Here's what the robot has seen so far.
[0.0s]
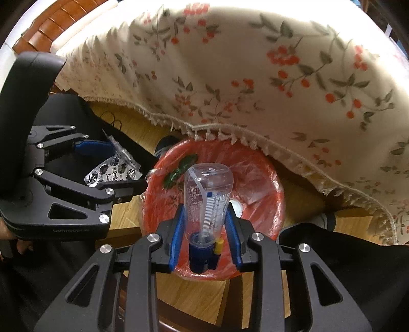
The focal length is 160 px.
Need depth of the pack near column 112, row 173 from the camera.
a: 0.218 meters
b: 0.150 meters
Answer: b: 0.150 meters
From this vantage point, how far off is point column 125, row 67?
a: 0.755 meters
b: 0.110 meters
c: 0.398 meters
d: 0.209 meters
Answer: d: 0.209 meters
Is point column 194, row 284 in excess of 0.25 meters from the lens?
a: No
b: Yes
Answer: b: Yes
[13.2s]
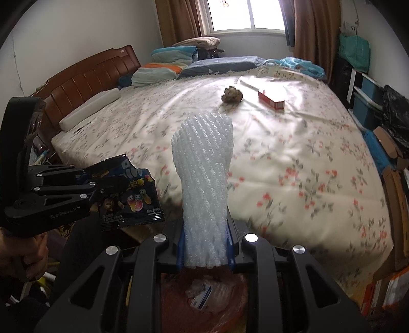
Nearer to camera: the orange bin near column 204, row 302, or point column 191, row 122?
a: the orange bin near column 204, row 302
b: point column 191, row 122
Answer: b: point column 191, row 122
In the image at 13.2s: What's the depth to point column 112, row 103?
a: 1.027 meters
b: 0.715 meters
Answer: a: 1.027 meters
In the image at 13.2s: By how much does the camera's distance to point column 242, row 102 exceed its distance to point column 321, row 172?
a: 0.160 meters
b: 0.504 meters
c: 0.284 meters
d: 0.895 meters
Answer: c: 0.284 meters
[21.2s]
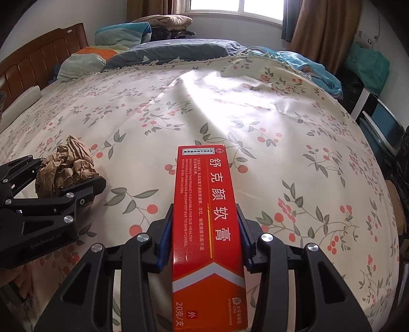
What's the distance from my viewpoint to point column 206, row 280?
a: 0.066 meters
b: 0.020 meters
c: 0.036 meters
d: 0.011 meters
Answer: a: 0.066 meters
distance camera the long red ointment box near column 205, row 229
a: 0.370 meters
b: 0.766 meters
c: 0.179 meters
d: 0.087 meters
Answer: d: 0.087 meters
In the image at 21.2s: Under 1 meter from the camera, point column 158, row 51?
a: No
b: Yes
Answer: b: Yes
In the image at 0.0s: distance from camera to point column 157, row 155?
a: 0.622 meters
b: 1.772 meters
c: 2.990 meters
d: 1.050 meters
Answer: a: 0.622 meters
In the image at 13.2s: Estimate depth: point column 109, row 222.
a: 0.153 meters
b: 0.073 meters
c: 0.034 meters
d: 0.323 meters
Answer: a: 0.153 meters
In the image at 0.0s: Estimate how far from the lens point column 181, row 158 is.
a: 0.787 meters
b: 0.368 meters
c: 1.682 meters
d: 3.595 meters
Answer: b: 0.368 meters
